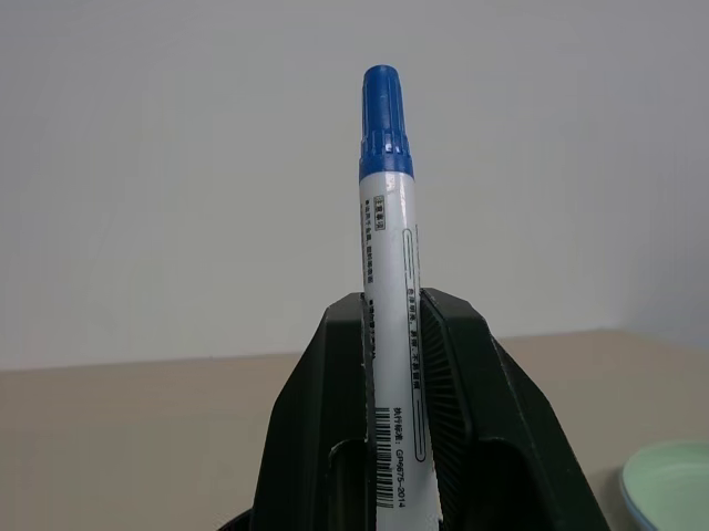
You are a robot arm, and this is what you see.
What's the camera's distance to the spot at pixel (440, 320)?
about 7.8 cm

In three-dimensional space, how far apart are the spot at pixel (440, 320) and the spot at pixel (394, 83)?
about 6.7 cm

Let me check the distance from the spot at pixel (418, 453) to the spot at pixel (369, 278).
about 3.7 cm

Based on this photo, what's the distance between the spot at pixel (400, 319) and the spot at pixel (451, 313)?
about 1.4 cm

